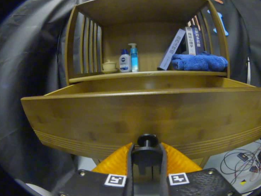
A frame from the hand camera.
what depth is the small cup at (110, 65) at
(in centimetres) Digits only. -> 60.1
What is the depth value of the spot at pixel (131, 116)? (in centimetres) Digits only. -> 15.3
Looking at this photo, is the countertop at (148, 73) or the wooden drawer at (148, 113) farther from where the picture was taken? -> countertop
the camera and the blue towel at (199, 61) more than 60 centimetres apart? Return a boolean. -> False
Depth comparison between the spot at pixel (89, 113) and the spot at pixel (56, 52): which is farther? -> spot at pixel (56, 52)
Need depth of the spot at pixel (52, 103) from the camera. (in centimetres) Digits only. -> 17.2
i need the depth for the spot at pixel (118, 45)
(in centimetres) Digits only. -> 64.8
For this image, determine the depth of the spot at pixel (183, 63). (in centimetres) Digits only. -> 32.2
